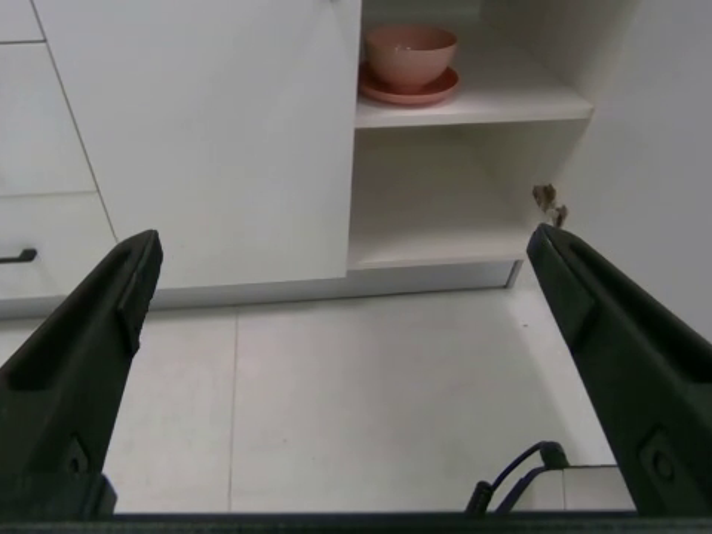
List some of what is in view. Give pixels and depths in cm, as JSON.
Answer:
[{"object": "floor", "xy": [331, 401], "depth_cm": 80.7}]

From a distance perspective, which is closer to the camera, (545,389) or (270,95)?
(270,95)

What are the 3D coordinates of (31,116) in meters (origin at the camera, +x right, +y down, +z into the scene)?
(-0.425, -0.198, 0.608)

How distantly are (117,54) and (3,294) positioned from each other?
1.579 ft

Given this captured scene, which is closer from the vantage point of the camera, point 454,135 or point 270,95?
point 270,95

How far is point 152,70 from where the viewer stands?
0.60 meters

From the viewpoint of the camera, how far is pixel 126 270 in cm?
10.6

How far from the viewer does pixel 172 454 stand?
0.72 m

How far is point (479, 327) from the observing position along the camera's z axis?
3.076 ft

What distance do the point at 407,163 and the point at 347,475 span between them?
2.186 ft

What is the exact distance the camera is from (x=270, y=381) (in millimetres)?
824

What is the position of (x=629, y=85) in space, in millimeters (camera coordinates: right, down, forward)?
(370, -247, 696)

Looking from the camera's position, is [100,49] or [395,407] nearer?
[100,49]

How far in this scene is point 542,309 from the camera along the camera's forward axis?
3.191 feet

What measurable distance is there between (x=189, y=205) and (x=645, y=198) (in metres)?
0.65

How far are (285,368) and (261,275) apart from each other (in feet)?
0.55

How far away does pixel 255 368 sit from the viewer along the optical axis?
0.84 metres

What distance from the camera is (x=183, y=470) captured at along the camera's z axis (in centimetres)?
70.6
